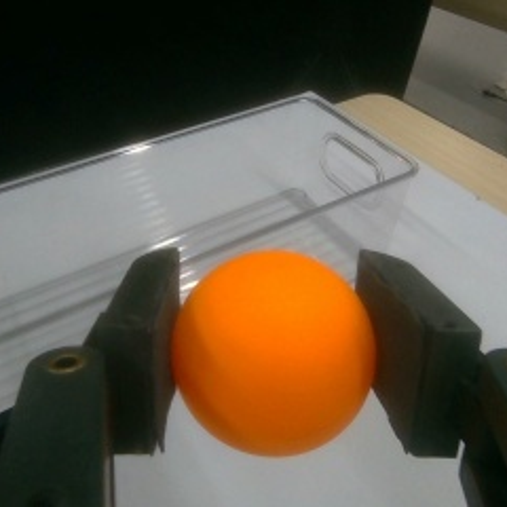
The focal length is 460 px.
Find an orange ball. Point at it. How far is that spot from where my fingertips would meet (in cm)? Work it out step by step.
Where the fingertips would meet: pixel (261, 280), depth ≈ 11.2 cm
Orange ball: pixel (271, 351), depth ≈ 7.4 cm
Forward = object depth - fingertip depth = 7.4 - 11.2 = -3.8 cm
Right of the fingertips ≈ -0.1 cm
Down from the fingertips ≈ 0.9 cm
Distance = sqrt(forward^2 + right^2 + down^2) = sqrt((-3.8)^2 + (-0.1)^2 + 0.9^2) = 3.9 cm
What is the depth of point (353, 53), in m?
1.265
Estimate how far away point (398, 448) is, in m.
0.206
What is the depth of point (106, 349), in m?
0.070
